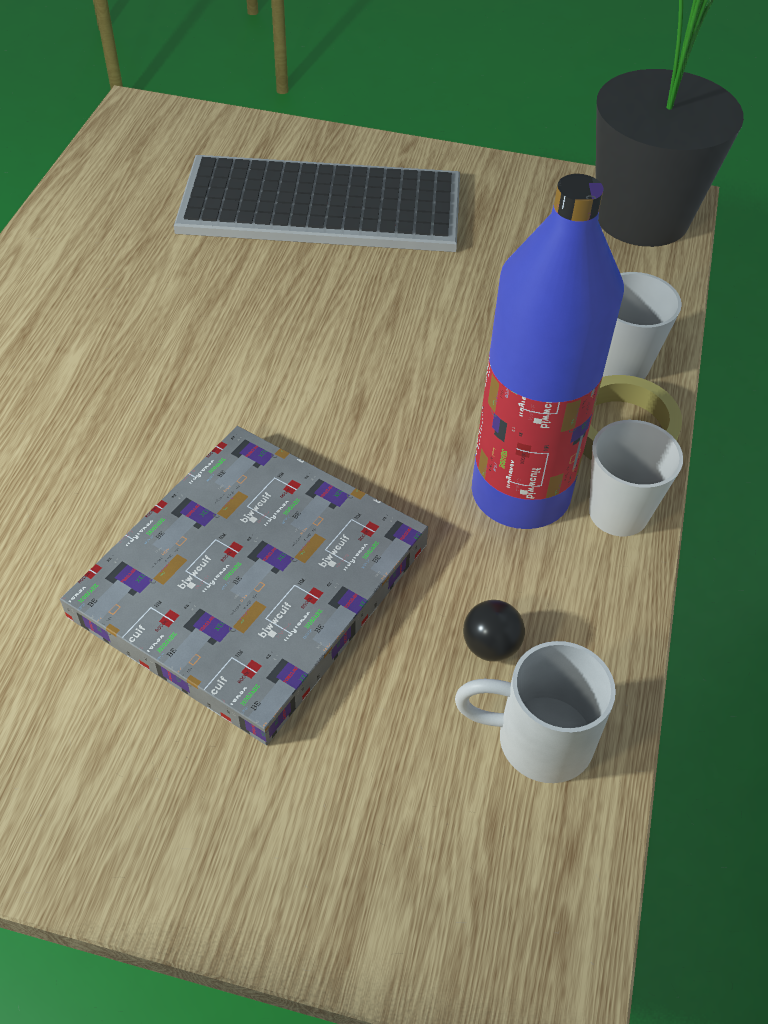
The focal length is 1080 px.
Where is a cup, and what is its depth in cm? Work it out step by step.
Pixel: (631, 463)
Edge pixels: (633, 534), (639, 420)
Size in the image = sqrt((639 - 633)^2 + (534 - 420)^2) = 114 px
True size: about 9.6 cm
Depth = focal length * true size / size in the image = 1080 * 9.6 / 114 = 90.9 cm
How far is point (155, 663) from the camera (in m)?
0.811
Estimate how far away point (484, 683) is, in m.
0.750
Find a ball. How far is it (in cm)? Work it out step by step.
Pixel: (493, 630)
Edge pixels: (463, 631), (524, 631)
Size in the image = 524 - 463 = 61 px
True size: about 4.6 cm
Depth = focal length * true size / size in the image = 1080 * 4.6 / 61 = 81.4 cm
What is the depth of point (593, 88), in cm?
260.6
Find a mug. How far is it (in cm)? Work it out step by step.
Pixel: (555, 699)
Edge pixels: (502, 747), (597, 656)
Size in the image = sqrt((597 - 502)^2 + (747 - 656)^2) = 132 px
True size: about 9.8 cm
Depth = focal length * true size / size in the image = 1080 * 9.8 / 132 = 80.2 cm
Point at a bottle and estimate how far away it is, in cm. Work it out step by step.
Pixel: (546, 361)
Edge pixels: (492, 337), (604, 364)
Size in the image = sqrt((604 - 492)^2 + (364 - 337)^2) = 115 px
True size: about 8.4 cm
Depth = focal length * true size / size in the image = 1080 * 8.4 / 115 = 78.9 cm
